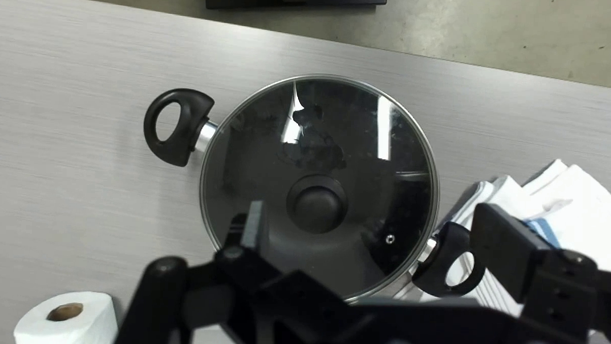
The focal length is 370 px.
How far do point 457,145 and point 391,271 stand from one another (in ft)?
0.62

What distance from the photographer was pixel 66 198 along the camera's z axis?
50.6cm

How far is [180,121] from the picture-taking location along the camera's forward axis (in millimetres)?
380

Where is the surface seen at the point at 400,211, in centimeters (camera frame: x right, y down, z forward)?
(9.8, 4.0, 38.6)

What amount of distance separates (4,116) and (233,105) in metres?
0.31

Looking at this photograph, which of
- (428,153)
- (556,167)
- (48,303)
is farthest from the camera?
(48,303)

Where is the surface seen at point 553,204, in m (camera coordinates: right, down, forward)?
(0.310, 0.040, 0.472)

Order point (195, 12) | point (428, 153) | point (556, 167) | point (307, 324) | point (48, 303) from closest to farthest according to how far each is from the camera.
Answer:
point (307, 324)
point (428, 153)
point (556, 167)
point (48, 303)
point (195, 12)

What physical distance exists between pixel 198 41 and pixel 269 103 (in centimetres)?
16.2

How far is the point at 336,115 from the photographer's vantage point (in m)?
0.37

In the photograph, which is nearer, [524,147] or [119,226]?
[524,147]

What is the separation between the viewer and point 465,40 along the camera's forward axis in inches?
51.98

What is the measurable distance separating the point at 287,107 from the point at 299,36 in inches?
5.22

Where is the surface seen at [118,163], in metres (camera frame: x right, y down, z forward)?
(-0.251, -0.012, 0.495)

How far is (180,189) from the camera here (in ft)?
1.64

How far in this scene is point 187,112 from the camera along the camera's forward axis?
0.38 m

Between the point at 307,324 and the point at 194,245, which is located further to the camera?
the point at 194,245

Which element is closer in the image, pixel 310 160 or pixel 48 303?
pixel 310 160

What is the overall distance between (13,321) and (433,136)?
0.66 meters

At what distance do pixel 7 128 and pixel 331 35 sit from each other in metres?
1.07

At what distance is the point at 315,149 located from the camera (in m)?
0.38

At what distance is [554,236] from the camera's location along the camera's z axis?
0.46m

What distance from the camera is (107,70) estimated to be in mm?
477
